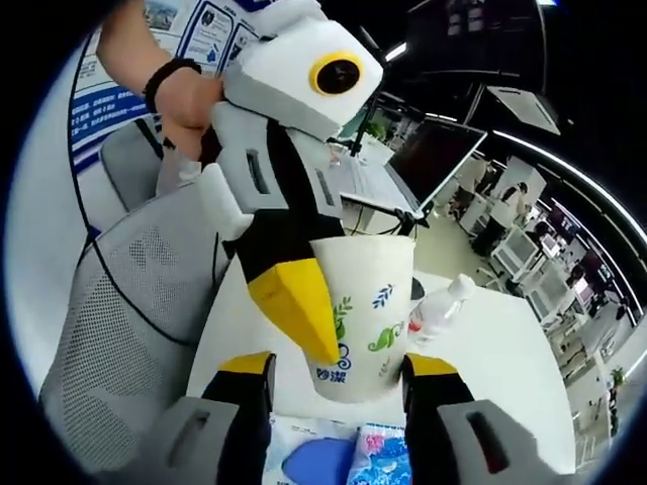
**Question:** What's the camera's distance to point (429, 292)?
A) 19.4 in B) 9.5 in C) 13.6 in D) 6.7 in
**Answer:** A)

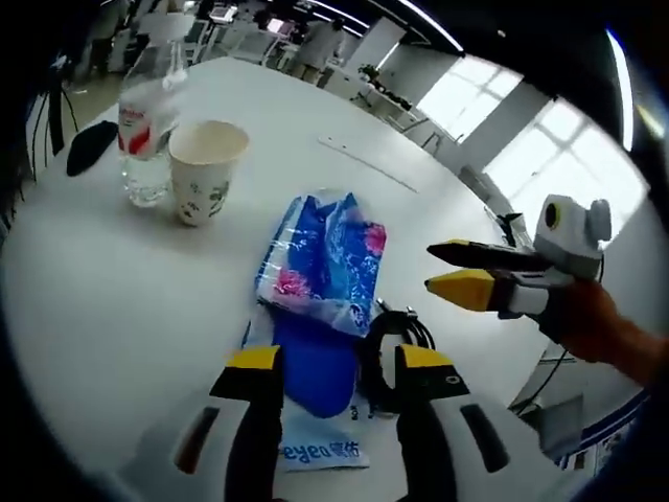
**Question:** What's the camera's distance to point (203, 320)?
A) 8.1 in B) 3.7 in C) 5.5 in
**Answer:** C)

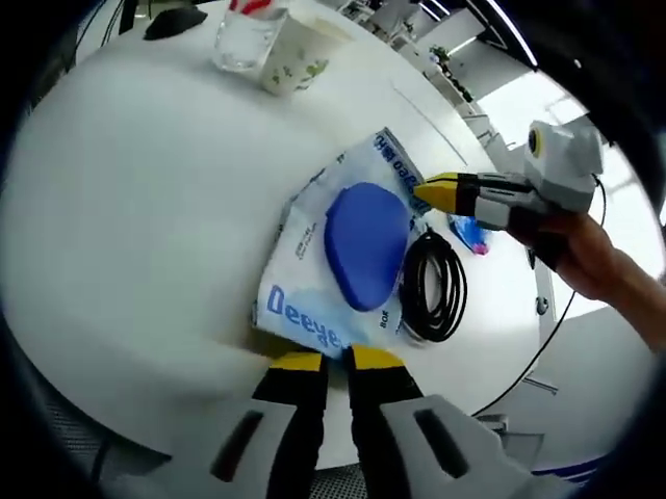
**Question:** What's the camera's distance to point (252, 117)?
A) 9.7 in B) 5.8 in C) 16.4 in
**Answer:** B)

